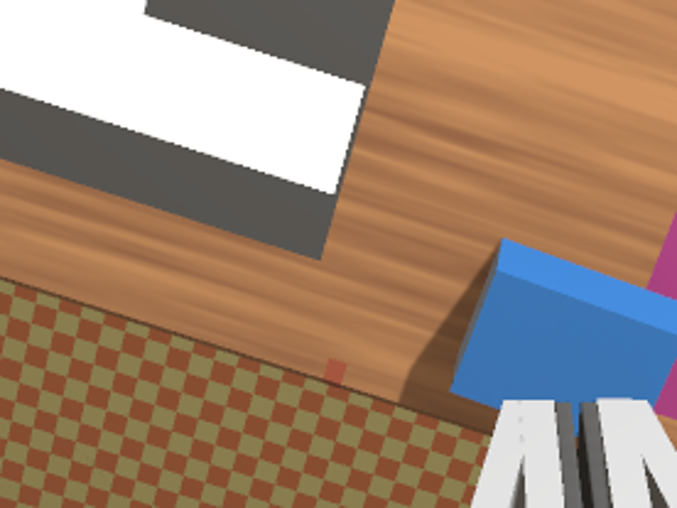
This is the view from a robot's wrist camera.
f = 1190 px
Query: Tell me the distance from the viewpoint to the block near (565, 334).
Result: approximately 0.188 m
Query: Guess how far the point at (575, 33) is from the lens.
Result: approximately 0.185 m
Query: Looking at this photo, what's the depth of the point at (428, 249)?
Result: approximately 0.203 m
Query: The point at (597, 258) — depth?
Result: approximately 0.198 m
Query: Quick one: depth of the point at (403, 38)?
Result: approximately 0.191 m
